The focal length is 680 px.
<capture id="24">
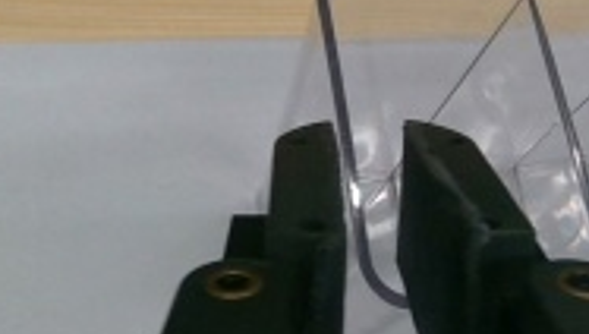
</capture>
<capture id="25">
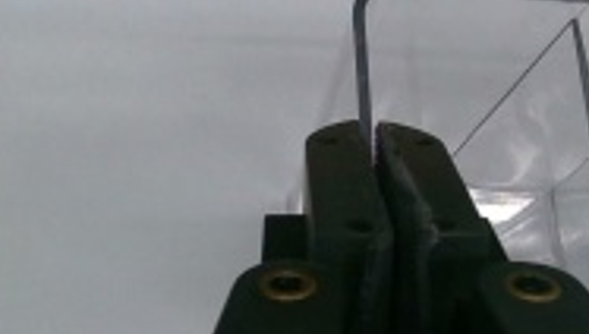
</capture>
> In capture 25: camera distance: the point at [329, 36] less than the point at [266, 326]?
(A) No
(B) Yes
(A) No
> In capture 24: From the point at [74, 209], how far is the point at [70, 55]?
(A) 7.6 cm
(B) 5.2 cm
(B) 5.2 cm
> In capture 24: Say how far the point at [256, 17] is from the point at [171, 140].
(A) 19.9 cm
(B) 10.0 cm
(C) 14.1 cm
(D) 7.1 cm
(D) 7.1 cm
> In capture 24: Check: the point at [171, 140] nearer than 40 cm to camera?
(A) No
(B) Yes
(B) Yes
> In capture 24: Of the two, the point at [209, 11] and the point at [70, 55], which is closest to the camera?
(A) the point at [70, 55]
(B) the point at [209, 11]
(A) the point at [70, 55]
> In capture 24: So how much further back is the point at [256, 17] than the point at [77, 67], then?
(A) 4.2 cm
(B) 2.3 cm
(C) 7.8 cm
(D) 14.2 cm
(A) 4.2 cm
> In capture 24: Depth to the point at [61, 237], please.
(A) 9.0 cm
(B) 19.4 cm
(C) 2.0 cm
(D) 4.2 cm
(B) 19.4 cm
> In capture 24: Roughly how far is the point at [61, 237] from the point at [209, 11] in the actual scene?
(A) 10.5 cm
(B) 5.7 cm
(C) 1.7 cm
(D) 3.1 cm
(A) 10.5 cm
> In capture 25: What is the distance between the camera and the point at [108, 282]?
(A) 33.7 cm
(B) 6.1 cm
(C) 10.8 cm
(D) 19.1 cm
(D) 19.1 cm
